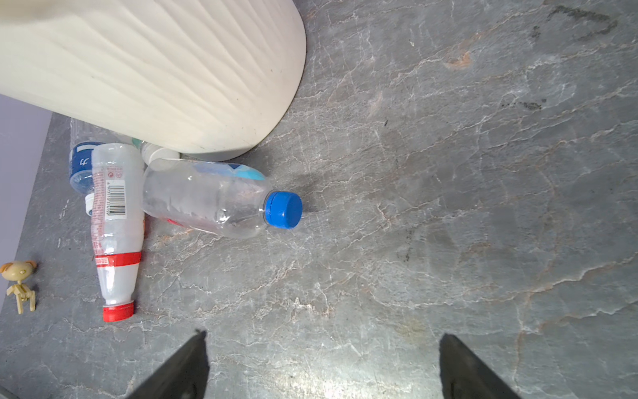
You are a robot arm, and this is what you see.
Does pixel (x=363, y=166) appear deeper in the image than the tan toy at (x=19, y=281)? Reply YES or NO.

NO

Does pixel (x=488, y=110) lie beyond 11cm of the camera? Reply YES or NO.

YES

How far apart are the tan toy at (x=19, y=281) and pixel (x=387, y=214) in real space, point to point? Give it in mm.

634mm

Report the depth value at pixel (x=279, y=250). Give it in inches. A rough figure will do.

11in

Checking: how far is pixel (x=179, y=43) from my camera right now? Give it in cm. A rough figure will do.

19cm

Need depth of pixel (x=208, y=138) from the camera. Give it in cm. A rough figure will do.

27cm

